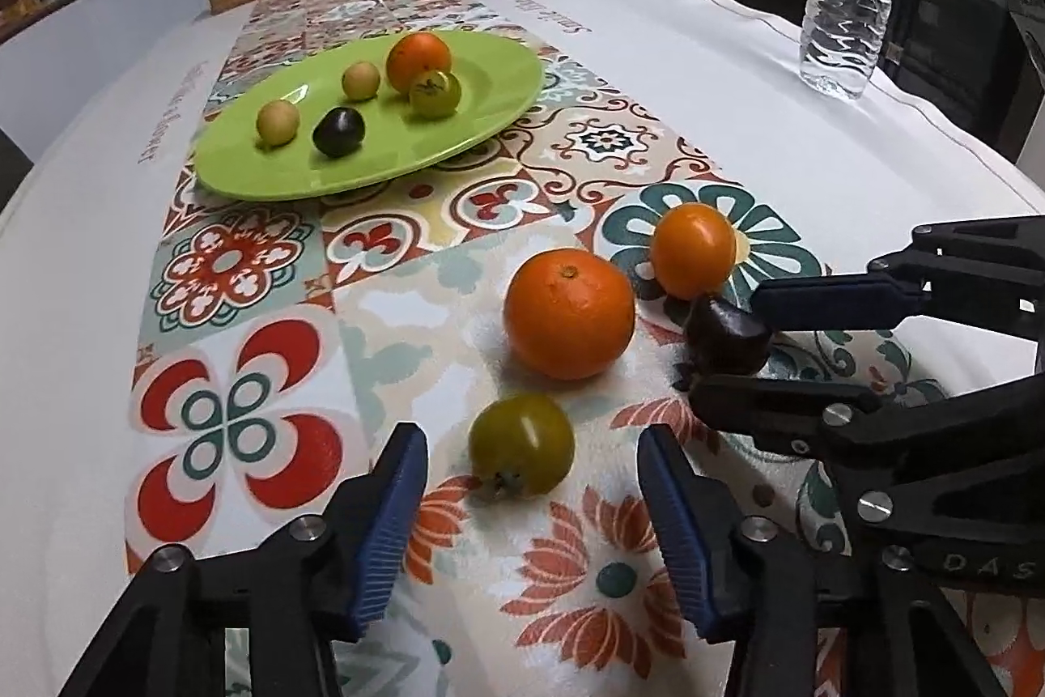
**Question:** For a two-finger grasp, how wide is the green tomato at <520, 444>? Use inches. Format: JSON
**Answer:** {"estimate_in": 1}

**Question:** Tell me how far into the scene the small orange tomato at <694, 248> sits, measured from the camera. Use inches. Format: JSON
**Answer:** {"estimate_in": 6}

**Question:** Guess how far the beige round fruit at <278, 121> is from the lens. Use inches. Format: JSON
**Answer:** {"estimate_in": 10}

